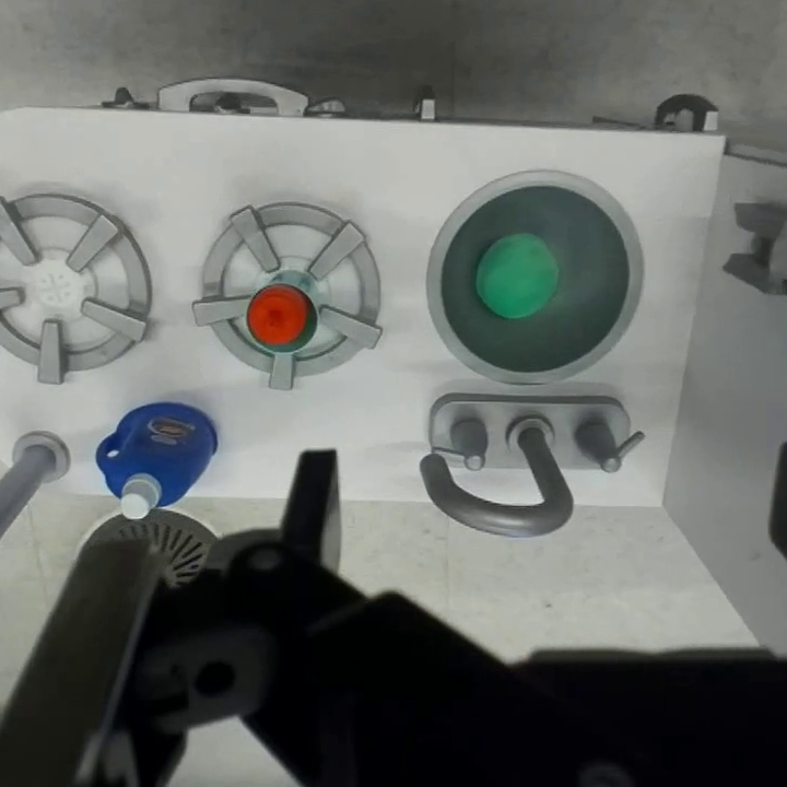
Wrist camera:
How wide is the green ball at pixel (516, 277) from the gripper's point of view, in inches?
2.5
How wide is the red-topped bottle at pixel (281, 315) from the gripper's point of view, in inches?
1.9
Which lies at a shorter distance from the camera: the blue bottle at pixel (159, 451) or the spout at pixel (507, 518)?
spout
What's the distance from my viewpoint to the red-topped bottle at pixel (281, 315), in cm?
56.4
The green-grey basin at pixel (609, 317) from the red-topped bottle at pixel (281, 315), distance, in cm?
25.2
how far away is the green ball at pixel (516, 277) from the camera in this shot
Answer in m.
0.613
